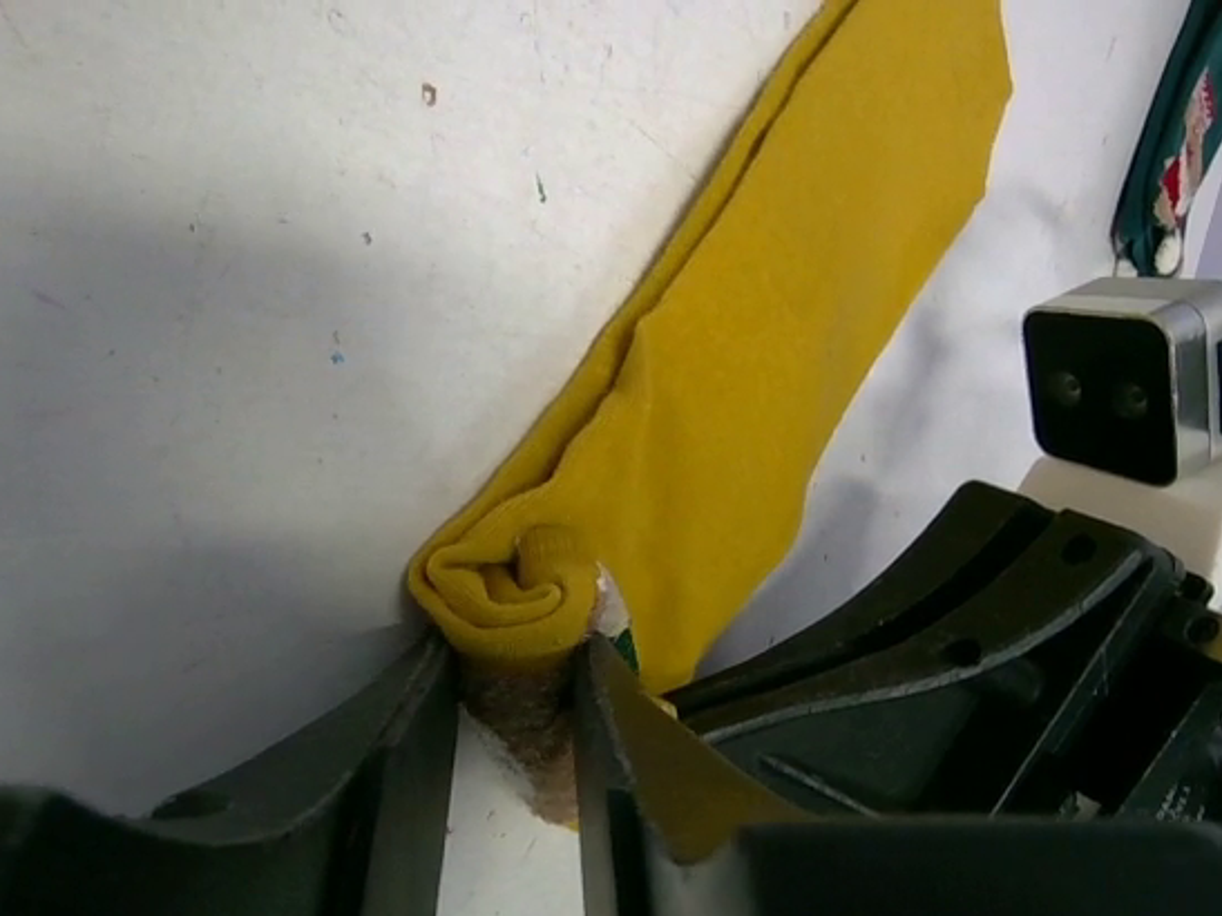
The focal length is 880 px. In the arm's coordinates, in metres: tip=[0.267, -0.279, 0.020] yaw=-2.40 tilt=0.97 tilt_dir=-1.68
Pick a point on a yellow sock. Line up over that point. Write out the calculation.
Yellow sock: pixel (664, 470)
Where the gripper would land: (513, 645)
Gap right in the picture ~ 0.044 m
Gap up in the picture ~ 0.022 m
Picture right, in the arm's axes = (cos(yaw), sin(yaw)) = (cos(-2.40), sin(-2.40)) = (-0.737, -0.675)
Picture up, in the arm's axes = (-sin(yaw), cos(yaw)) = (0.675, -0.737)
Move = gap right * picture right + gap up * picture up = 0.044 * (-0.737, -0.675) + 0.022 * (0.675, -0.737) = (-0.018, -0.046) m
New position = tip + move = (0.267, -0.279) + (-0.018, -0.046) = (0.249, -0.325) m
Length of the move = sqrt((-0.018)**2 + (-0.046)**2) = 0.049 m
Lined up before moving (within 0.02 m)? 0.049 >= 0.02, so no
